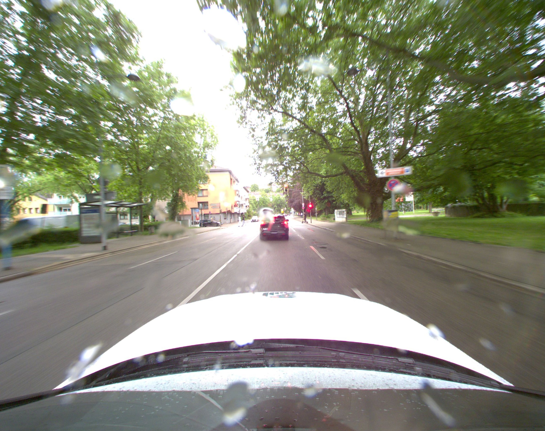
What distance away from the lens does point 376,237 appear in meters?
11.6

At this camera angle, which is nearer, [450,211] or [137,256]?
[137,256]

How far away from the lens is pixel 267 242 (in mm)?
11311

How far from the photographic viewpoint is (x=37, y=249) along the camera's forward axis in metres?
10.4

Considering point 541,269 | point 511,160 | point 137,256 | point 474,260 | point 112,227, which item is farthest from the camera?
point 112,227

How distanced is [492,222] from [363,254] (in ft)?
48.7

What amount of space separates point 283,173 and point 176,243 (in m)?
18.6

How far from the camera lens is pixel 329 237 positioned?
13.7 m

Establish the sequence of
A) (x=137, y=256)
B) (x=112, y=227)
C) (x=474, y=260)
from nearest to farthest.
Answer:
(x=474, y=260), (x=137, y=256), (x=112, y=227)

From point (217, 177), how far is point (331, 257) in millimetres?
42074

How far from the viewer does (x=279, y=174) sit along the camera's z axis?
2411 centimetres

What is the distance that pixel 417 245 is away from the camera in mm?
8435

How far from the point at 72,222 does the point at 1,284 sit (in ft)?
45.7

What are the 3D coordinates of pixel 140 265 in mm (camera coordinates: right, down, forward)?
(-4648, 1727, 6986)

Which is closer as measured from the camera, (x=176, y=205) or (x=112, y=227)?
(x=112, y=227)

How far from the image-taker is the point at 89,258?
876cm

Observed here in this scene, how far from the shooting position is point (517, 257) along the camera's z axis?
5753mm

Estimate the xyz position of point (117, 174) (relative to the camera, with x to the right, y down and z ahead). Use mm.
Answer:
(-15084, -3688, 19361)

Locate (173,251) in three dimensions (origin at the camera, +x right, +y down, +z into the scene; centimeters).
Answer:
(-497, 178, 983)

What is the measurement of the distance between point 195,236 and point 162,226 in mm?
10424

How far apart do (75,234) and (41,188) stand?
3297cm

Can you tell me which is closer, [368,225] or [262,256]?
[262,256]

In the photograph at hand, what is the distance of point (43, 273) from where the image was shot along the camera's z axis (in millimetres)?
6894
